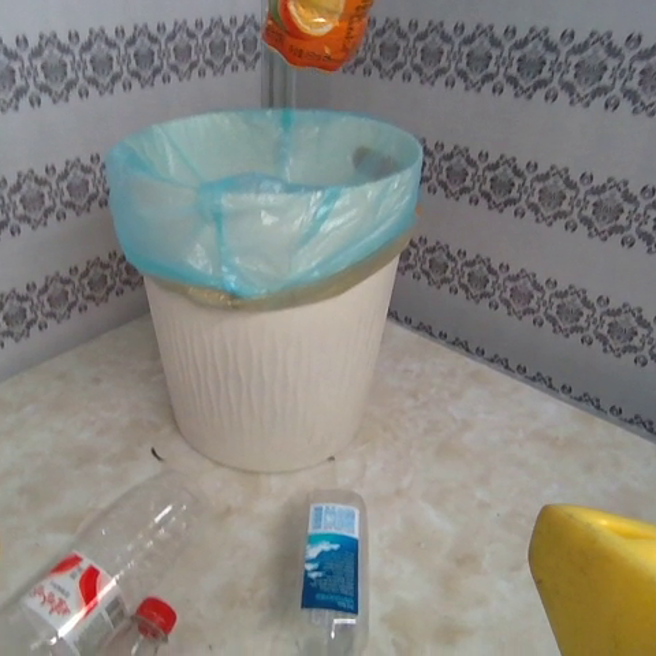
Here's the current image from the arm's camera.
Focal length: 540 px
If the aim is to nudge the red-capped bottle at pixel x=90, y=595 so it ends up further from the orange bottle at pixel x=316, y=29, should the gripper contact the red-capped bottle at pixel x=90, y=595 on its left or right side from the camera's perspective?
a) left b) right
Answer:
b
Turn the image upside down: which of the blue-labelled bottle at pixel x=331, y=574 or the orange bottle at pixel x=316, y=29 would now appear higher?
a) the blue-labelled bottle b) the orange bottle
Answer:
a
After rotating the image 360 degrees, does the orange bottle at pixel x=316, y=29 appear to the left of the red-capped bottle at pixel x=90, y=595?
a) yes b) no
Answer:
b
